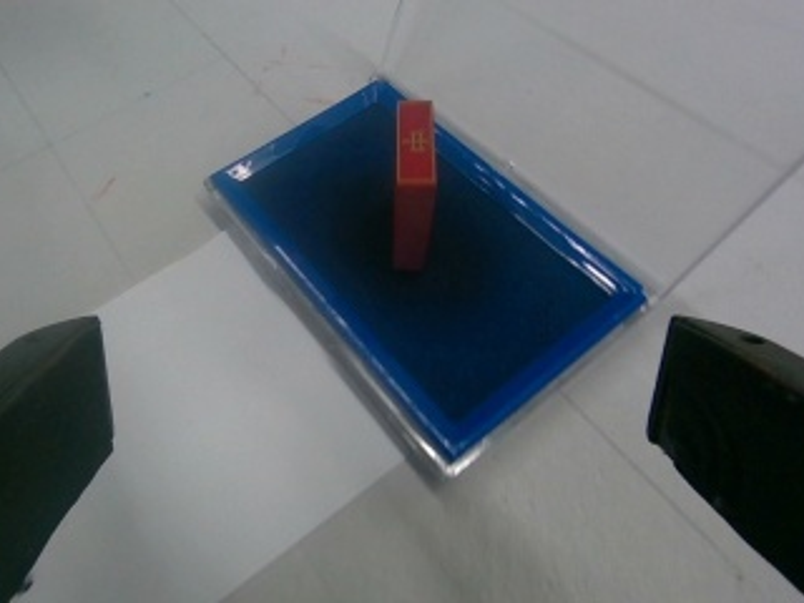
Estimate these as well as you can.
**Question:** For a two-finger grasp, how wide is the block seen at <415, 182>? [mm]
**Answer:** 10 mm

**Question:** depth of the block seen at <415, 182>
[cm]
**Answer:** 14.2 cm

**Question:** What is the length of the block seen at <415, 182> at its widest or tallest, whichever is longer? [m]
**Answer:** 0.051 m

